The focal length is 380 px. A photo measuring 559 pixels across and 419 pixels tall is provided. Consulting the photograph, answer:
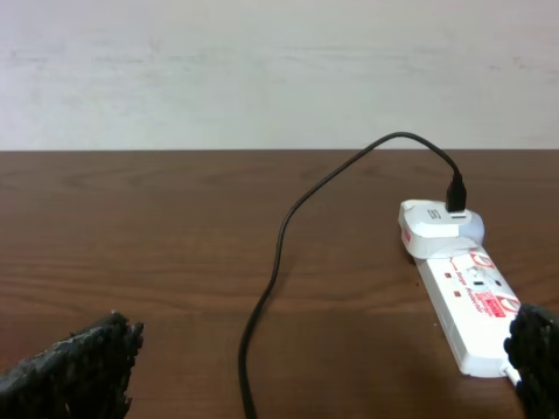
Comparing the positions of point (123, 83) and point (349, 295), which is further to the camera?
point (123, 83)

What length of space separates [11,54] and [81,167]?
7.20 inches

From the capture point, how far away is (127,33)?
0.544 m

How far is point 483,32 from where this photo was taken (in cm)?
51.3

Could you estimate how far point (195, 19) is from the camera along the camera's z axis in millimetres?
530

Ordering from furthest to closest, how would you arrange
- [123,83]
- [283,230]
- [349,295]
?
[123,83], [283,230], [349,295]

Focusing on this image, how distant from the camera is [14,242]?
428 mm

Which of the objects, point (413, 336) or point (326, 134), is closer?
point (413, 336)

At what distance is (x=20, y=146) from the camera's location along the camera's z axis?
64.1cm

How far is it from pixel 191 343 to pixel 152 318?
0.048 meters

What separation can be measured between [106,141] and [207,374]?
474 mm

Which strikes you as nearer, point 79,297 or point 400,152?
point 79,297

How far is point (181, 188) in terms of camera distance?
0.518 metres

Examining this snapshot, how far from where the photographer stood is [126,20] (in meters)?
0.536

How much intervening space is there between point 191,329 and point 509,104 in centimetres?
56.3

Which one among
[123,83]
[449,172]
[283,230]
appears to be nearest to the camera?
[283,230]

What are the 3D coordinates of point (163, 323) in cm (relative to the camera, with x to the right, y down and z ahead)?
(-9.4, 9.4, 32.0)

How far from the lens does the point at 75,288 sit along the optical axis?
14.24 inches

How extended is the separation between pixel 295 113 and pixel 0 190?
0.419 meters

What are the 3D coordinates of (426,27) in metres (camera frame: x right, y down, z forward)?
(0.208, -0.258, 0.516)

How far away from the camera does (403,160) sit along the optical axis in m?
0.572

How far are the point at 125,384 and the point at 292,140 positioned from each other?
1.782 ft

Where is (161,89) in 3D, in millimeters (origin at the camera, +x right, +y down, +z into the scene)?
(-175, -180, 581)
